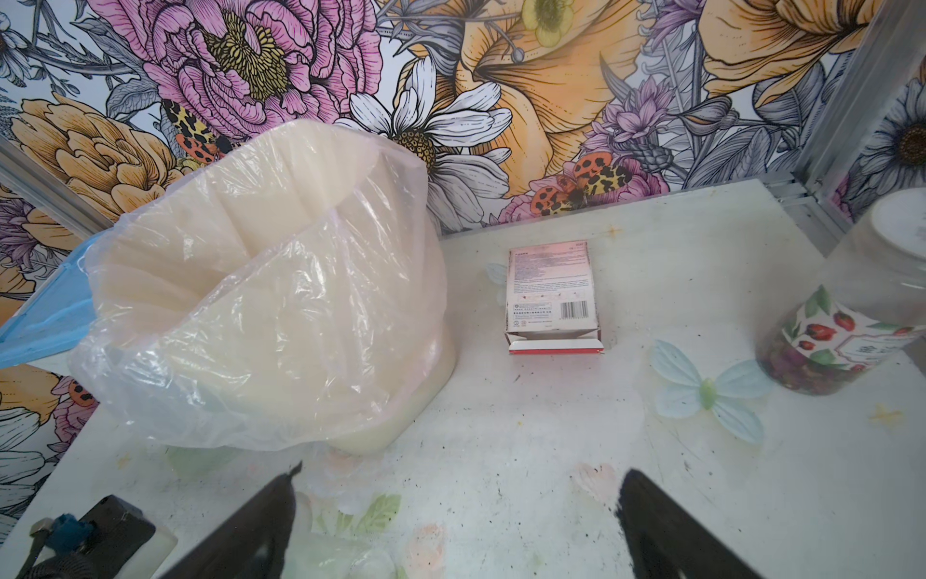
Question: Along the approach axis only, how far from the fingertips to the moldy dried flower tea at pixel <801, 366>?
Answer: Close to 17.0 cm.

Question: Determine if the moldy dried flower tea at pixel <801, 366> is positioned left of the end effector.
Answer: No.

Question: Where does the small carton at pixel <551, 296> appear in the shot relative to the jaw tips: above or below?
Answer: The small carton at pixel <551, 296> appears above the jaw tips in the shot.

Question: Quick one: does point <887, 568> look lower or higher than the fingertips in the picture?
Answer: In the picture, point <887, 568> appears lower than the fingertips.

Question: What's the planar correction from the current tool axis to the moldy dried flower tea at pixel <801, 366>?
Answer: You'd move 30.2 cm to the right and 8.5 cm down.

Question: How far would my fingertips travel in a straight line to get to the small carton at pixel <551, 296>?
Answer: Around 31.6 cm, I'd say.

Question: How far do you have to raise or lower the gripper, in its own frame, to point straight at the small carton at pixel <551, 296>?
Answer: In the gripper's own frame, the vertical correction needed to align with the small carton at pixel <551, 296> is 7.8 cm down.

